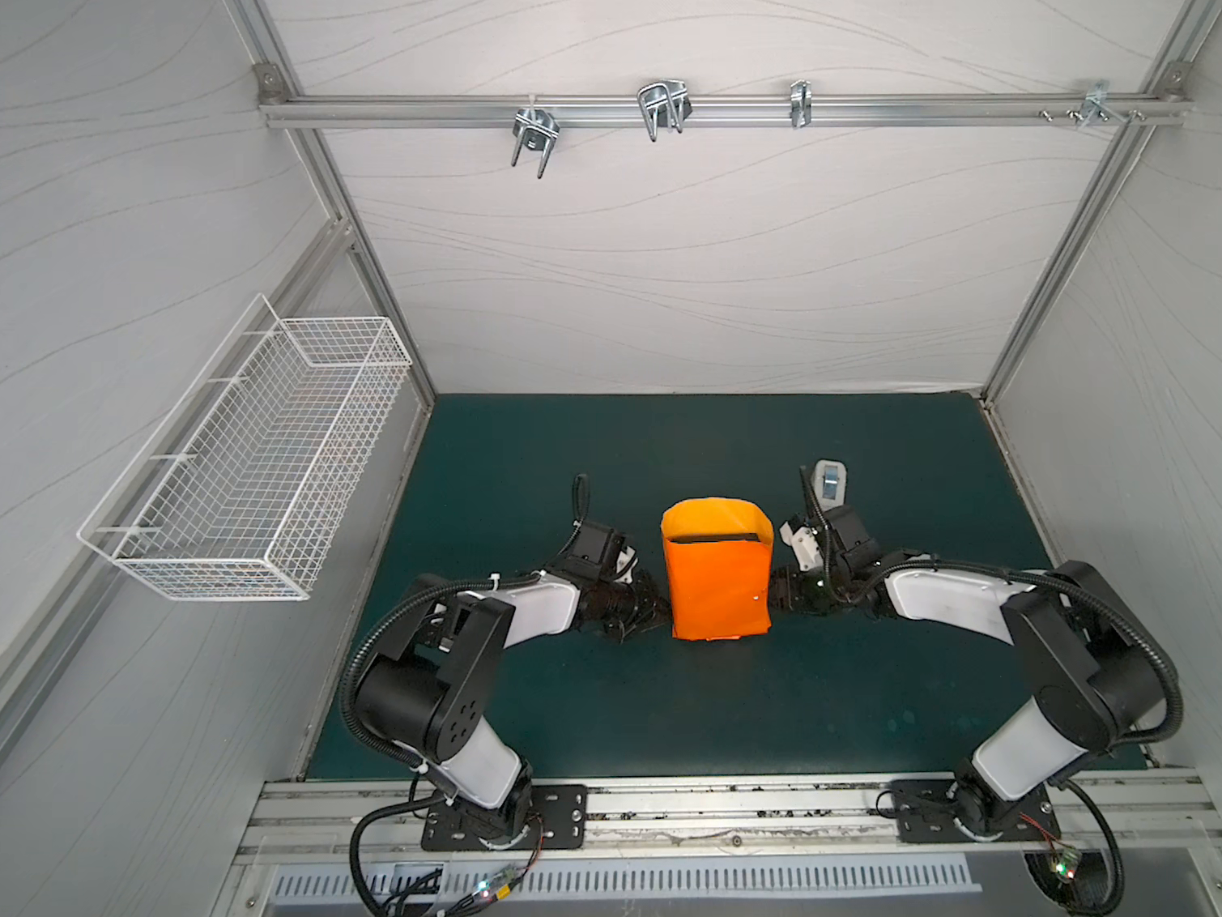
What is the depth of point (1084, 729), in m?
0.475
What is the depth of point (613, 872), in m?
0.717
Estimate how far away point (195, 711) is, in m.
0.681
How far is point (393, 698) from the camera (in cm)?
46.1
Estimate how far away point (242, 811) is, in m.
0.755
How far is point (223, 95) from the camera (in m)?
0.730
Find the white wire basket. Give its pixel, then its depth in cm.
(249, 483), 70.3 cm
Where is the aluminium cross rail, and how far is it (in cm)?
(1130, 108), 82.9 cm
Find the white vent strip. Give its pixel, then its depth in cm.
(847, 875), 71.6 cm
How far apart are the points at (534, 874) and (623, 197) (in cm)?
94.9
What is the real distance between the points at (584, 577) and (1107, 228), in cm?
98.1
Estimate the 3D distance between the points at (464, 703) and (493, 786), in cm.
22.3
